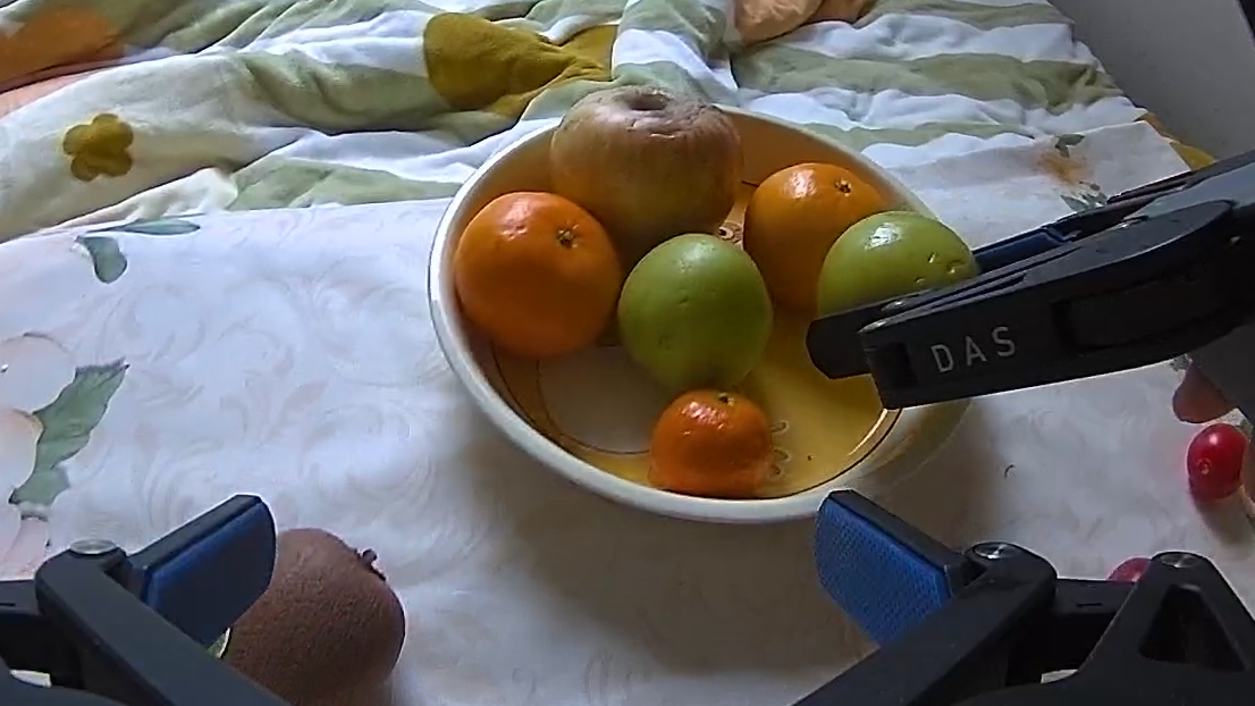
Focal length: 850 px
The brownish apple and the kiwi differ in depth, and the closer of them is the kiwi.
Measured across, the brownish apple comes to 7 centimetres.
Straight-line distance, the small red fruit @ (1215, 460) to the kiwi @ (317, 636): 32 centimetres.
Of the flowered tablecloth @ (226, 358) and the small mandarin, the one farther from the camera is the flowered tablecloth.
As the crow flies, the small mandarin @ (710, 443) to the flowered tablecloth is 18 centimetres.
